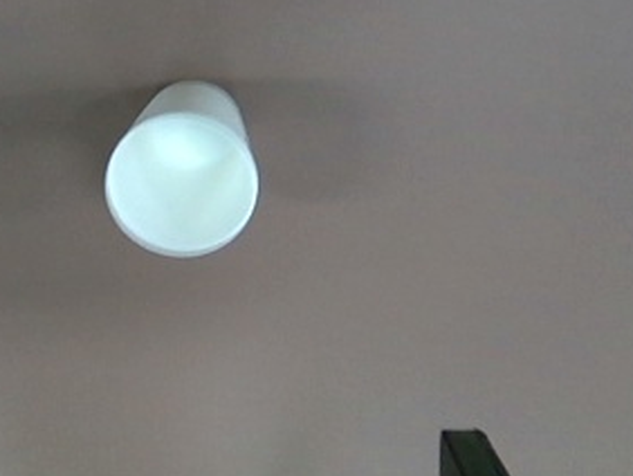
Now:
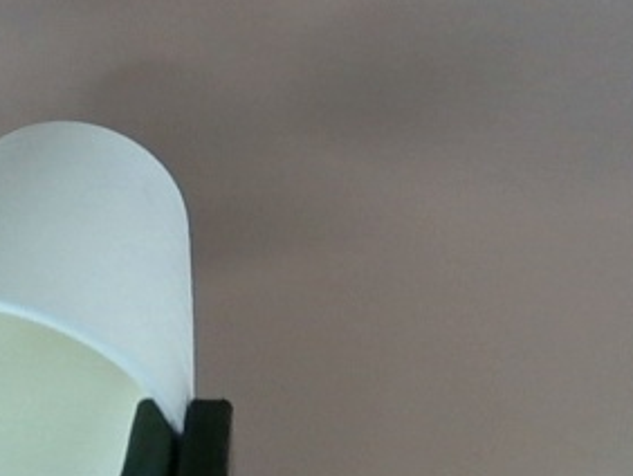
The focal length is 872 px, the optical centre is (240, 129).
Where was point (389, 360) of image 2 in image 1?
[73, 185]
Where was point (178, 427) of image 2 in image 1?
on the gripper
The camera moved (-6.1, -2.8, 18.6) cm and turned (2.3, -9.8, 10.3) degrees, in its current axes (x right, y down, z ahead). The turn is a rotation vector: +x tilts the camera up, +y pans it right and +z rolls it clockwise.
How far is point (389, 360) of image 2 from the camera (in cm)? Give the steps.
Same point in image 1: (73, 185)
Lens distortion: small
Corrected for the turn = (73, 185) rotated by (-2.3, 9.8, -10.3) degrees = (239, 234)
Disparity in x = 239 − 389 = -150 px
Pixels from centre = 239 − 240 = -1 px
Depth = (focal length × move right − pixels from centre × move ahead) ÷ disparity = (872 × (-6.1) − (-1) × 18.6) ÷ (-150) = (-5319.2 − (-18.6)) ÷ (-150) = -5300.6 ÷ (-150) = 35.3 cm
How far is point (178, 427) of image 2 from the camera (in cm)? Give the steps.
Same point in image 1: it moves with the camera, so can't triangulate
Depth by eye ≈ 14.9 cm
